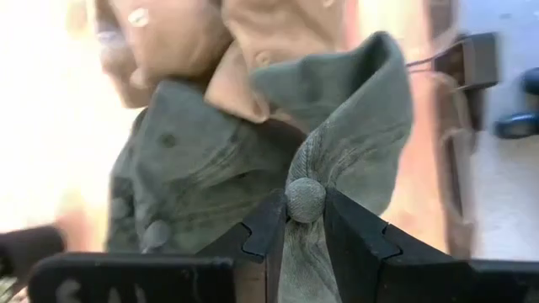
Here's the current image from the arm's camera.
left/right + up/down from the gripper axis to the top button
0.002 m to the right and 0.008 m up should do it.
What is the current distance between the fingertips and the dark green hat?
Roughly 0.037 m.
